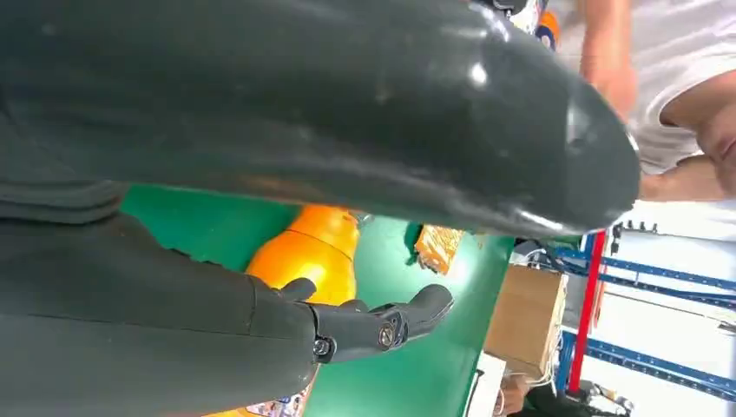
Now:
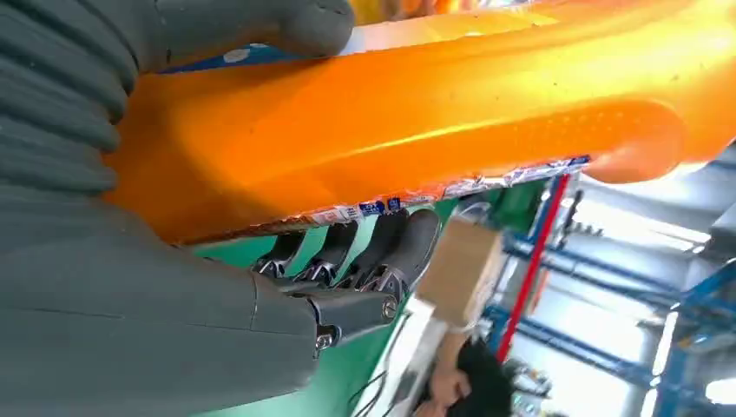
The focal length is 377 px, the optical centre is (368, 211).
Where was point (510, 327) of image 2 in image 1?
[578, 351]
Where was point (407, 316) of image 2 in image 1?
[479, 375]
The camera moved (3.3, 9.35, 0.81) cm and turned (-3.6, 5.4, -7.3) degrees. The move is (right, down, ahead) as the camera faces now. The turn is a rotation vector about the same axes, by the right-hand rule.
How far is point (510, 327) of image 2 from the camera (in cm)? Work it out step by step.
In image 1: (578, 351)
Lens distortion: small
Without the rotation = (578, 351) rotated by (3.6, -5.4, 7.3) degrees = (513, 341)
Disparity in y = 341 - 327 = 14 px
Pixels from centre = 341 - 211 = 130 px
Depth = (focal length · move down - pixels from centre · move ahead) / disparity = (377 · 9.35 - 130 · 0.81) / 14 = (3524.95 - 105.3) / 14 = 3419.65 / 14 = 244.3 cm
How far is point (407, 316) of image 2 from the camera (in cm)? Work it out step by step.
In image 1: (479, 375)
Lens distortion: small
Without the rotation = (479, 375) rotated by (3.6, -5.4, 7.3) degrees = (420, 355)
Disparity in y = 355 - 316 = 39 px
Pixels from centre = 355 - 211 = 144 px
Depth = (focal length · move down - pixels from centre · move ahead) / disparity = (377 · 9.35 - 144 · 0.81) / 39 = (3524.95 - 116.64) / 39 = 3408.31 / 39 = 87.4 cm
